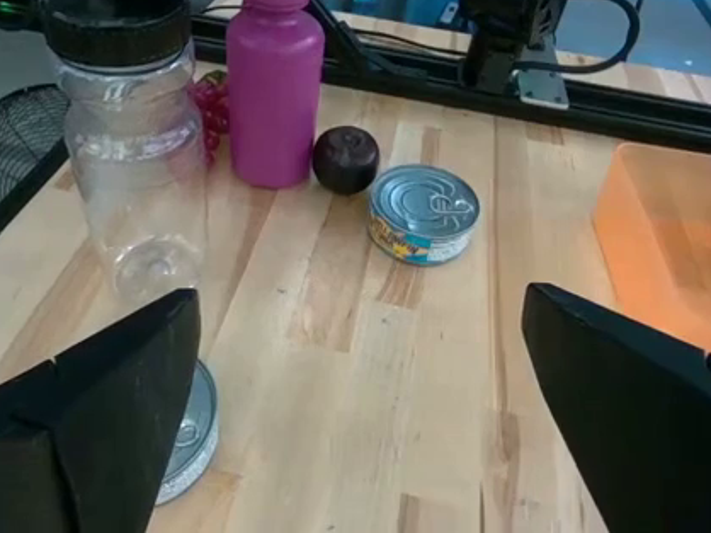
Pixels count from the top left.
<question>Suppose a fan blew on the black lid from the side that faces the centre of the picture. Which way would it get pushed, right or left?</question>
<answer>left</answer>
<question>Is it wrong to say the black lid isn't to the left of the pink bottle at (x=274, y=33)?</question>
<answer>yes</answer>
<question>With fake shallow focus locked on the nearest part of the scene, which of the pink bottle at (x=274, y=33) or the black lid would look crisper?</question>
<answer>the black lid</answer>
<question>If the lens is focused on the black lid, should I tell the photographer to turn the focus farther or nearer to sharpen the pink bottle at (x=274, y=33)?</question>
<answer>farther</answer>
